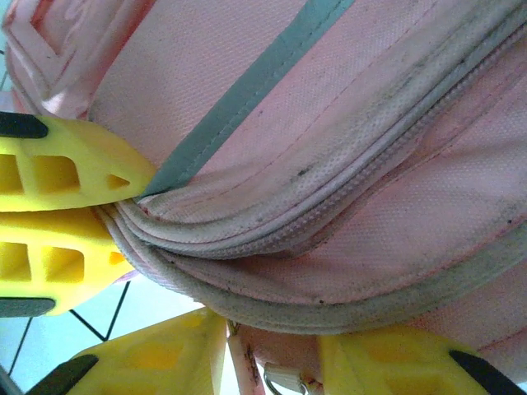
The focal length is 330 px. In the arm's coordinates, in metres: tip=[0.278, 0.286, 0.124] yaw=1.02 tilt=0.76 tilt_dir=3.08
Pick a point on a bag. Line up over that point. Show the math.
Bag: at (339, 189)
Going straight down, the gripper lands at: (270, 320)
Error right in the image ≈ 0.026 m
Error up in the image ≈ 0.032 m
Image right, in the arm's axes = (cos(yaw), sin(yaw)) = (cos(1.02), sin(1.02)) = (0.523, 0.852)
Image up, in the arm's axes = (-sin(yaw), cos(yaw)) = (-0.852, 0.523)
Move = error right × image right + error up × image up = 0.026 × (0.523, 0.852) + 0.032 × (-0.852, 0.523) = (-0.014, 0.039) m
Target = tip + move = (0.278, 0.286) + (-0.014, 0.039) = (0.264, 0.325) m
Length of the move = √((-0.014)² + 0.039²) = 0.041 m
Already lined up (within 0.02 m)? 0.041 ≥ 0.02, so no
